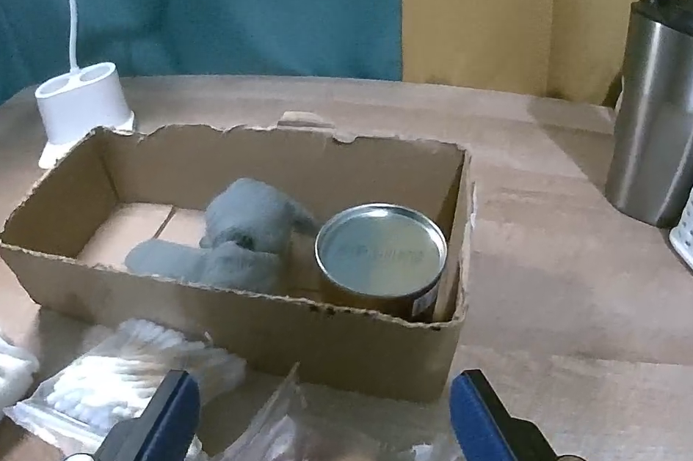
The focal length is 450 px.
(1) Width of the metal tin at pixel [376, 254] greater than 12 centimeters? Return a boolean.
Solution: false
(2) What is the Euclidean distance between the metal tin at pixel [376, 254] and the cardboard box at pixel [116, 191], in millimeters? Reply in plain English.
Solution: The 3D distance between the metal tin at pixel [376, 254] and the cardboard box at pixel [116, 191] comes to 229 millimeters.
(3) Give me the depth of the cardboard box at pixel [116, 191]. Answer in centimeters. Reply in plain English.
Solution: The cardboard box at pixel [116, 191] lies at roughly 31.7 centimeters from the camera.
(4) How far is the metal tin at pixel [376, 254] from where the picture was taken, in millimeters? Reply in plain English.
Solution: The distance between the lens and the metal tin at pixel [376, 254] is 183 millimeters.
